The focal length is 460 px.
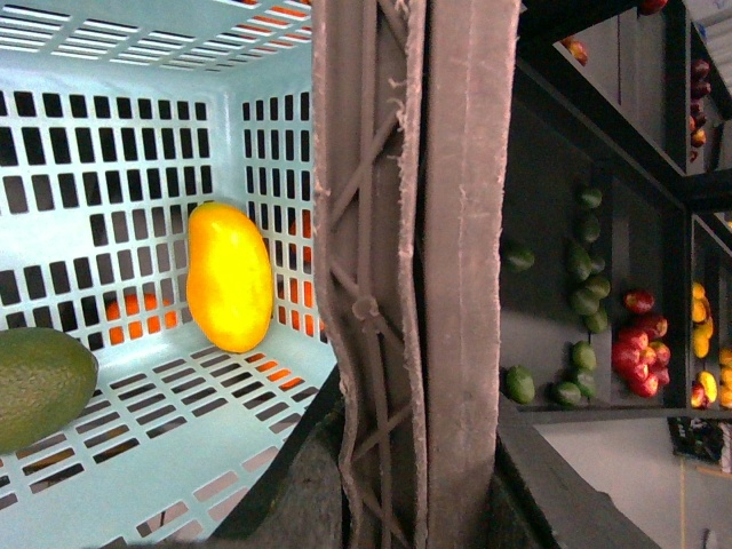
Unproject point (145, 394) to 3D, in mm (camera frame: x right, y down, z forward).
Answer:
(-142, 73, 294)

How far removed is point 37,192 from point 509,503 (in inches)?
12.12

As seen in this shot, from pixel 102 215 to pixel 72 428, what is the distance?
0.432 ft

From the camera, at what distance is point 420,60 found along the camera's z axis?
0.07 metres

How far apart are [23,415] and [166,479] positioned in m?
0.08

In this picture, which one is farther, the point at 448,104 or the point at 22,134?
the point at 22,134

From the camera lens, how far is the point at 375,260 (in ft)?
0.24

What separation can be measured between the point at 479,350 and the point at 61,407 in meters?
0.26

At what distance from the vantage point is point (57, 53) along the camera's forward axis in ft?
0.81

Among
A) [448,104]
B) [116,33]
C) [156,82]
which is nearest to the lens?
[448,104]

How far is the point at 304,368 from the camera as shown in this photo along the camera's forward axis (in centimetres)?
32.6

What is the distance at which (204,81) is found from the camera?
31.7 cm

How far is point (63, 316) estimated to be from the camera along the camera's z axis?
0.29 m

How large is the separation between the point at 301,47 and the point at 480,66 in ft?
0.76

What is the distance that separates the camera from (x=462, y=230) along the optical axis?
68mm

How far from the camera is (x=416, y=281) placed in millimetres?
71

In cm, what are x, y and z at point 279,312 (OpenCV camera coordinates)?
(-6.7, 2.5, 35.6)

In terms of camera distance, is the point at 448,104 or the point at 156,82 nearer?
the point at 448,104

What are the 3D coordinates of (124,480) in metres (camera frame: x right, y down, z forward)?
(-0.125, 0.104, 0.234)

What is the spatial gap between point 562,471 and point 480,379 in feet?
0.06

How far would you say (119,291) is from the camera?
308 millimetres

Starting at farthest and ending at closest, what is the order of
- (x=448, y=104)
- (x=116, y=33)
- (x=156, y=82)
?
(x=156, y=82) > (x=116, y=33) > (x=448, y=104)

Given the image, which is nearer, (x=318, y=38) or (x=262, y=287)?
(x=318, y=38)
